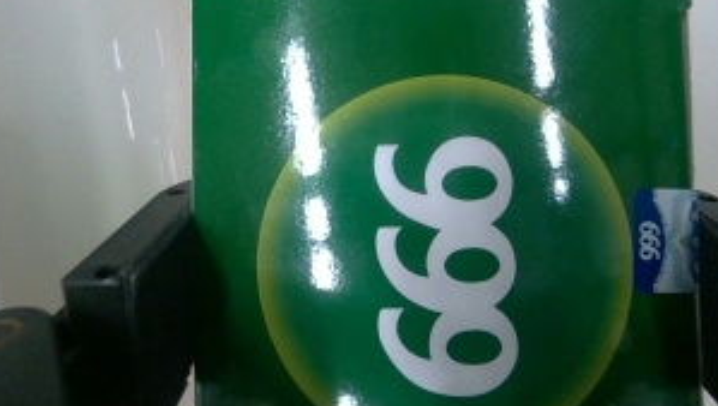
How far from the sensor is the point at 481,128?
0.242ft

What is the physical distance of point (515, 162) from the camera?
0.074 meters

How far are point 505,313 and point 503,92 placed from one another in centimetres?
3.2

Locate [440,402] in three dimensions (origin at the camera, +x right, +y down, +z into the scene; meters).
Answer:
(0.012, 0.029, 0.077)

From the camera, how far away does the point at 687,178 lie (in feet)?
0.250

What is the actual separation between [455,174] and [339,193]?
0.017 metres

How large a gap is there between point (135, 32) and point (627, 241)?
0.191m

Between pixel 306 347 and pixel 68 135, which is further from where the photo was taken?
pixel 68 135

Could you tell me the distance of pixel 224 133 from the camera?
0.080 m

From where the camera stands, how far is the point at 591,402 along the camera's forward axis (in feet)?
0.251

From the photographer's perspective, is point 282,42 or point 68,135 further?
point 68,135

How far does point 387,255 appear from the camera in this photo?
76mm

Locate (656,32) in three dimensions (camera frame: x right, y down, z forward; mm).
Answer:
(44, -25, 74)

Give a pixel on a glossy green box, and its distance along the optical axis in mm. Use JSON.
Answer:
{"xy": [445, 255], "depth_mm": 75}

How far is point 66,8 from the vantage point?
0.198 metres

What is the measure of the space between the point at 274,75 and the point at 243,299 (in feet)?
0.111

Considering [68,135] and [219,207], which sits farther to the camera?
[68,135]

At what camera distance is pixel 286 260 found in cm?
7.8
